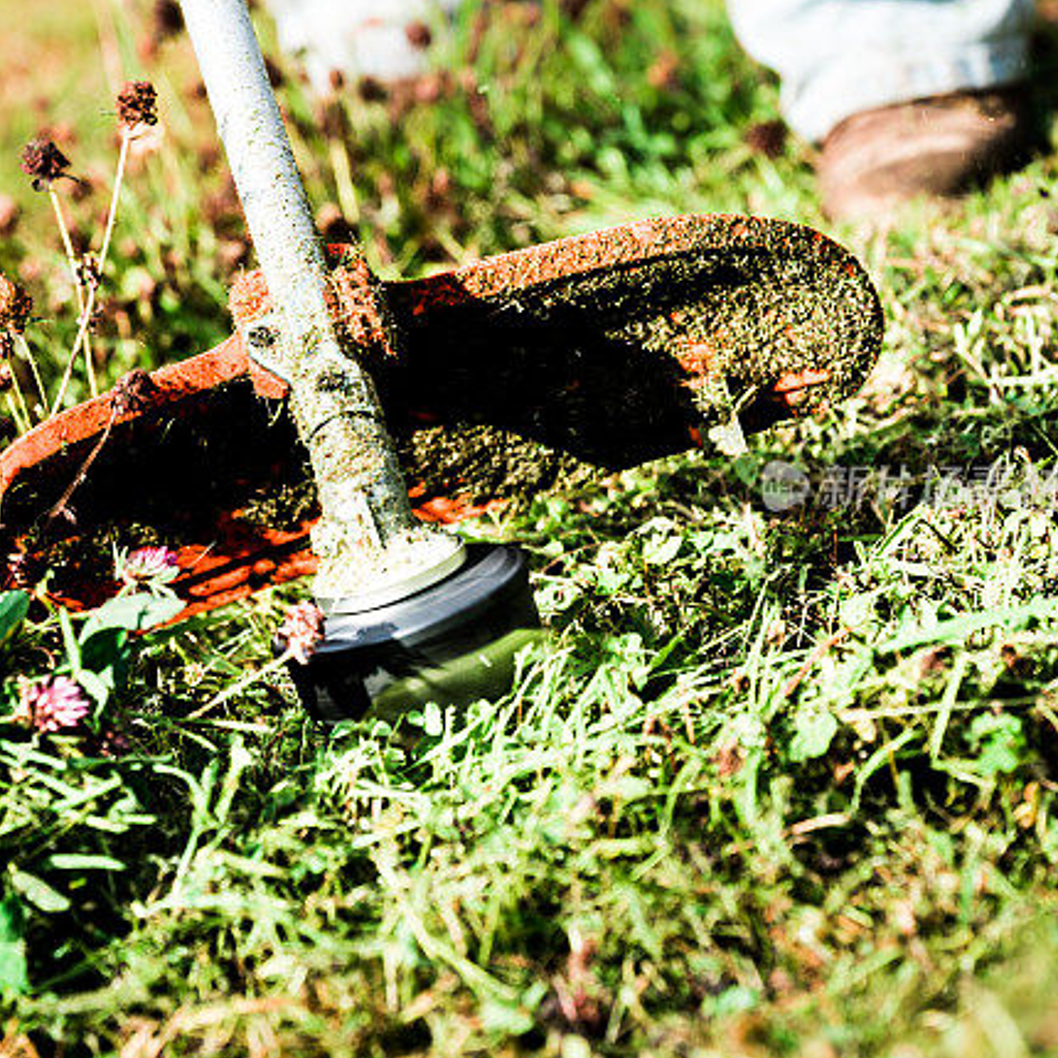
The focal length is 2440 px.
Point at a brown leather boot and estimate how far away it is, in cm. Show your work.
Pixel: (918, 151)
Edge pixels: (820, 183), (1024, 114)
Span in the image = √((1024 - 820)² + (183 - 114)²) = 215 px
Actual span ≈ 12.0 cm
Depth = focal length · actual span / span in the image = 2440 · 12.0 / 215 = 136.2 cm
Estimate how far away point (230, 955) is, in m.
0.98
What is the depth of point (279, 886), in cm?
99.9
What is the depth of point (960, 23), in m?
1.36
